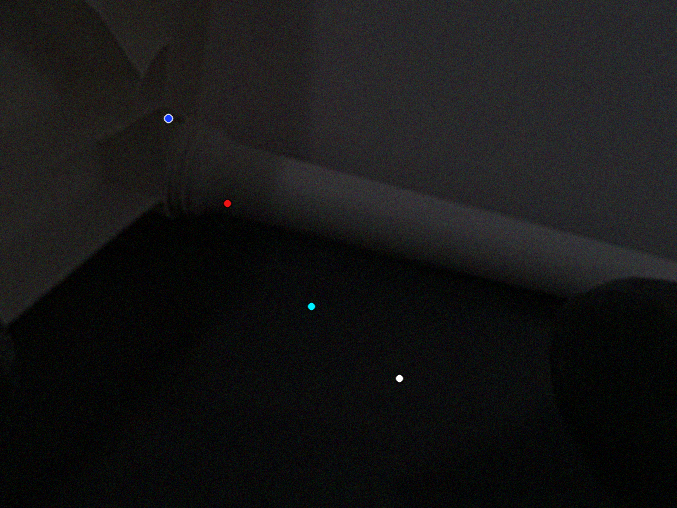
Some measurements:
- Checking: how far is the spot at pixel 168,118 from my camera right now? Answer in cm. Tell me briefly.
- Roughly 49.8 cm from the viewpoint.
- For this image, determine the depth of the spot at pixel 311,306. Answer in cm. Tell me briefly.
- Its depth is about 47.2 cm.
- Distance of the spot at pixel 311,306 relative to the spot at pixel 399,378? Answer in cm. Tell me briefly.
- About 6.4 cm apart.
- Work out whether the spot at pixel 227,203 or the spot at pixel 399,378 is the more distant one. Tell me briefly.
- The spot at pixel 227,203, it's more distant.
